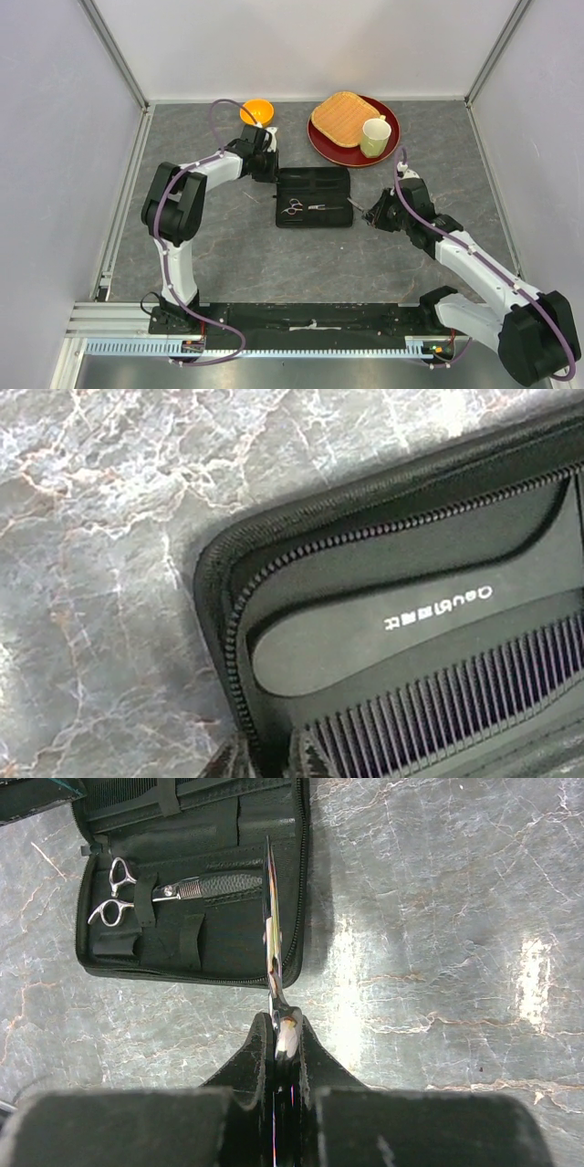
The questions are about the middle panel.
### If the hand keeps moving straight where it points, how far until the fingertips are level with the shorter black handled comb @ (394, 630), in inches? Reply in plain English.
Along where the gripper points, the separation between its tips and the shorter black handled comb @ (394, 630) is 1.0 inches.

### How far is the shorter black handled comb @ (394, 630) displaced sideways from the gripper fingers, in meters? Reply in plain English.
The arm's lateral step to align the jaws with the shorter black handled comb @ (394, 630) is 0.031 meters to the right.

